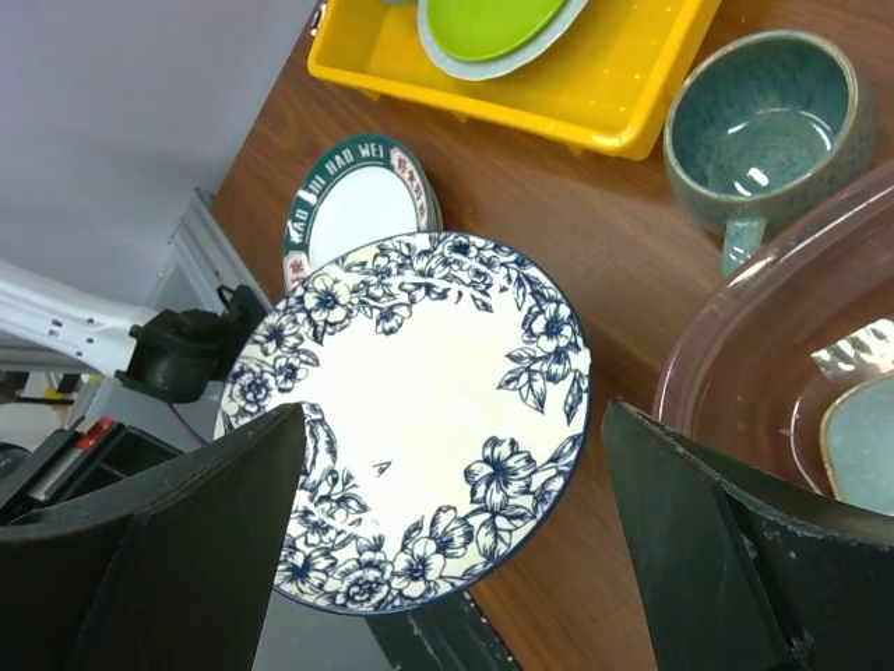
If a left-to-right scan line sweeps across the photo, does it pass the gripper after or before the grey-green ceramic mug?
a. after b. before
b. before
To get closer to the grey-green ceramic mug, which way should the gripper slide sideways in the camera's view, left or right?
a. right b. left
a. right
